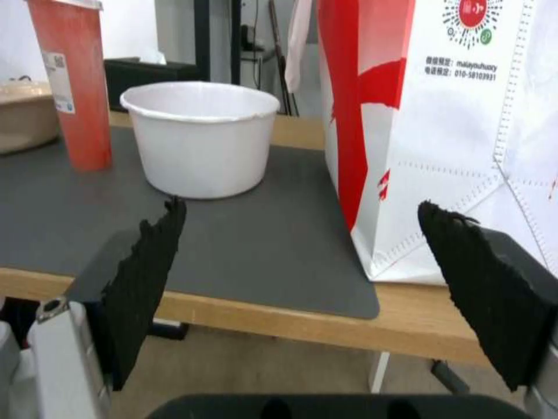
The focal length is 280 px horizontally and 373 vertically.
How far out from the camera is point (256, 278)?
291mm

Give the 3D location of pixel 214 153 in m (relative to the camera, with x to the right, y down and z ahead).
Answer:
(-0.085, -0.055, 0.366)

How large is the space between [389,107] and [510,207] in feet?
0.455

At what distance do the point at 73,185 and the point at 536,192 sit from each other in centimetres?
54.9

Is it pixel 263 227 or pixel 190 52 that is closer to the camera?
pixel 263 227

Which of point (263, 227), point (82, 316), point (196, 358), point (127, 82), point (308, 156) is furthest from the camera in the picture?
point (196, 358)

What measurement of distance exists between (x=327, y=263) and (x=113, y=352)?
0.267 meters

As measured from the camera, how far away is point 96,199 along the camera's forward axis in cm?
37.4

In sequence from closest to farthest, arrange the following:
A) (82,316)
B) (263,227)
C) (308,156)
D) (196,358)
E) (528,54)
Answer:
(82,316), (528,54), (263,227), (308,156), (196,358)

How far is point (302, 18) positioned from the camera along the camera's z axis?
30.3cm

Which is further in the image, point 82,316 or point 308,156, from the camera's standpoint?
point 308,156

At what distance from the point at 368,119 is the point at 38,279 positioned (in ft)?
1.102

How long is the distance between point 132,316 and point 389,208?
9.66 inches

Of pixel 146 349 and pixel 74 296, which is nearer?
pixel 74 296

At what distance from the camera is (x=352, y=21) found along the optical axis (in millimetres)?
275

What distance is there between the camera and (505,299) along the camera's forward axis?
79mm

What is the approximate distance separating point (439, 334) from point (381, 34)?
213mm

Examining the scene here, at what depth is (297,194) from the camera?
1.457 feet

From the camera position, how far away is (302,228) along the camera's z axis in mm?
371

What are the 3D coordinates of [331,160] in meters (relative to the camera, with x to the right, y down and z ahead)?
(0.066, -0.049, 0.366)

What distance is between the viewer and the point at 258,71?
1.984m

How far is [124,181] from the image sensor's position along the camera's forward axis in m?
0.421

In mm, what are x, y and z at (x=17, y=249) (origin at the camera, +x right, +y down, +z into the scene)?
(-267, 30, 284)
